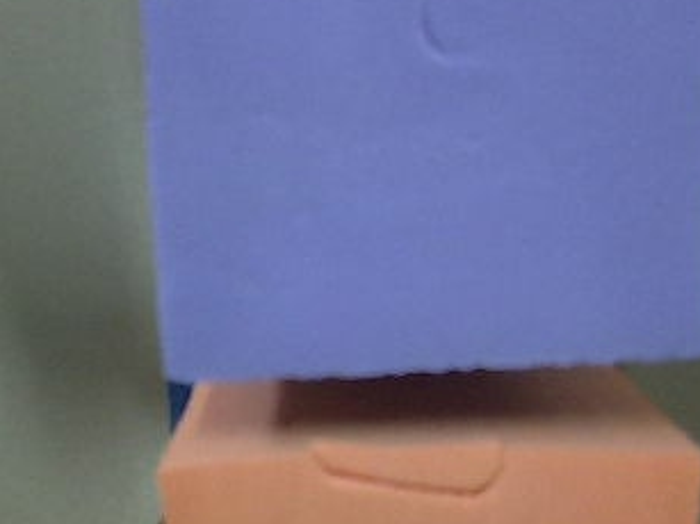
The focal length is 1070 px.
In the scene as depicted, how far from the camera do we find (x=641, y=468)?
118 mm

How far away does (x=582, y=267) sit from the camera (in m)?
0.112

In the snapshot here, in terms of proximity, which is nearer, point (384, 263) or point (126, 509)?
point (384, 263)

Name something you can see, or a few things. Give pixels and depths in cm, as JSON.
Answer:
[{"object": "purple block", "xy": [436, 67], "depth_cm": 11.0}]

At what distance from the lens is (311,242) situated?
11.2 centimetres

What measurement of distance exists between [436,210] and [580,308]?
18 mm

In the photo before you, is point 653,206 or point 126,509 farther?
point 126,509

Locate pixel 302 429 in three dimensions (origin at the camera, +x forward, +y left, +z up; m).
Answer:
(0.124, 0.006, -0.020)

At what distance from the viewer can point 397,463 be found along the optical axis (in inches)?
4.65

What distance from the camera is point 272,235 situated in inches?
4.43

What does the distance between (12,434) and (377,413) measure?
3.13 inches

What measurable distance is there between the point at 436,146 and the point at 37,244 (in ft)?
0.285

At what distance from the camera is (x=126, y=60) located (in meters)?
0.169

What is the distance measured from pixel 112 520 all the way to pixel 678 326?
0.108 m

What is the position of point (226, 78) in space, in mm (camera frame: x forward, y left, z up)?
(110, 13, 19)

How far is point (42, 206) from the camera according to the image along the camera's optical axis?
6.78 inches

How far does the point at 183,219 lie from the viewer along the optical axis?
0.113 m

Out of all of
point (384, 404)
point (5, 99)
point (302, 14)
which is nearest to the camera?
point (302, 14)
